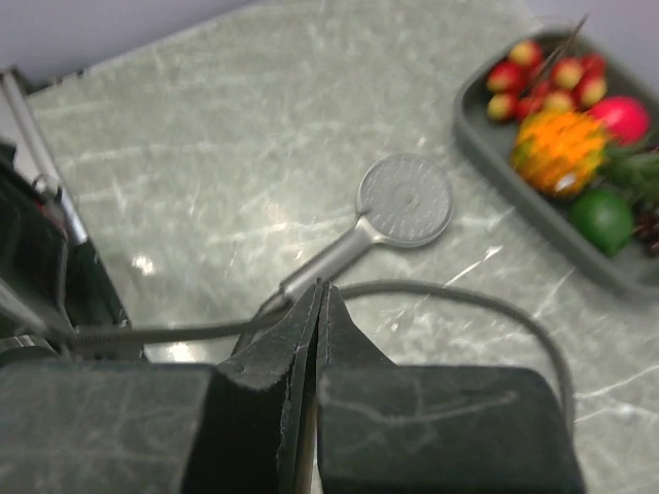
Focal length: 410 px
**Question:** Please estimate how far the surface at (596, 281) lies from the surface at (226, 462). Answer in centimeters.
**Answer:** roughly 57.3 centimeters

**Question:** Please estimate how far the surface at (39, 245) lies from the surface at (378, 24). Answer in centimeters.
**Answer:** roughly 59.1 centimeters

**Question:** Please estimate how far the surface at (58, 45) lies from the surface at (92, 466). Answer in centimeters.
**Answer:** roughly 69.6 centimeters

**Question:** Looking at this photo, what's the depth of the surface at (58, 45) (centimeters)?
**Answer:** Somewhere near 54.7 centimeters.

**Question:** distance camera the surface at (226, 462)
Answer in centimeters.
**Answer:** Its depth is about 3.8 centimeters.

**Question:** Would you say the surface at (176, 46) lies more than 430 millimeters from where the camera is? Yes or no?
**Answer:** Yes.

